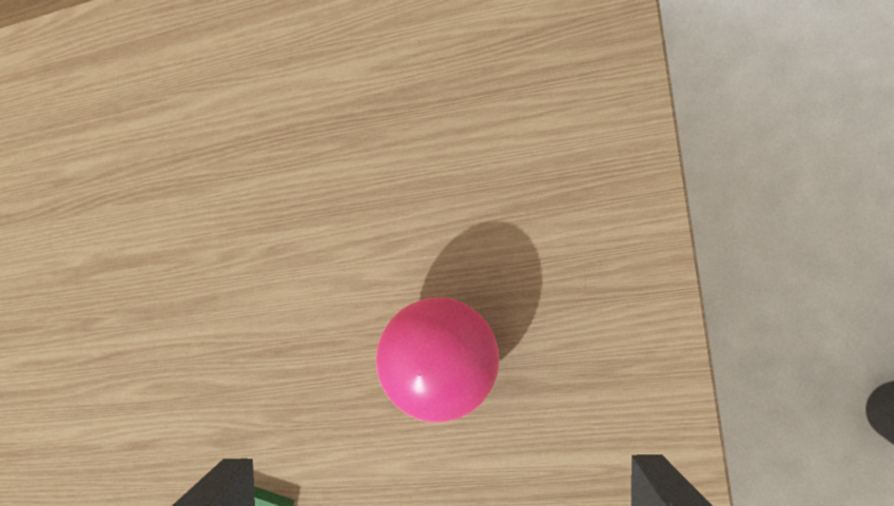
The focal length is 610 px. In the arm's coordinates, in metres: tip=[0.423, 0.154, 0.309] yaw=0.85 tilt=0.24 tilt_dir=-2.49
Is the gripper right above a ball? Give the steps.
Ball: at (438, 359)
Spot straight below the gripper: (547, 320)
Error right in the image: about -0.049 m
Error up in the image: about -0.011 m
Image right, in the arm's axes = (cos(yaw), sin(yaw)) = (cos(0.85), sin(0.85)) = (0.660, 0.751)
Image up, in the arm's axes = (-sin(yaw), cos(yaw)) = (-0.751, 0.660)
Move = error right * image right + error up * image up = -0.049 * (0.660, 0.751) + (-0.011) * (-0.751, 0.660) = (-0.024, -0.044) m
Target = tip + move = (0.423, 0.154) + (-0.024, -0.044) = (0.399, 0.110) m
Distance to move = sqrt((-0.024)^2 + (-0.044)^2) = 0.050 m
Lined up (within 0.02 m)? 0.050 >= 0.02, so no
